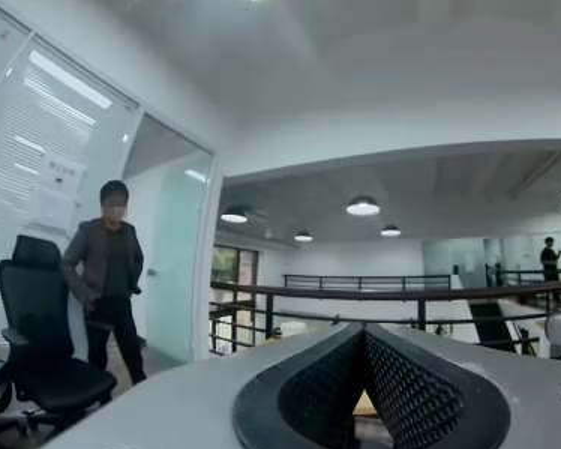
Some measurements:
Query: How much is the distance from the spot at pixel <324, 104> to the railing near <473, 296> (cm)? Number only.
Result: 219.8
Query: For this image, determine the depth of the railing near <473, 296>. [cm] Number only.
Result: 114.7
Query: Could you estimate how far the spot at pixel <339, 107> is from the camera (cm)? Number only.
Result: 200.9
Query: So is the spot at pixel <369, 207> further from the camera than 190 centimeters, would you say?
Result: yes
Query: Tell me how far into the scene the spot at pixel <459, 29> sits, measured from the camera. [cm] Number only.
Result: 137.4
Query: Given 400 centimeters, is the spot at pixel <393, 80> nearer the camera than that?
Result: yes
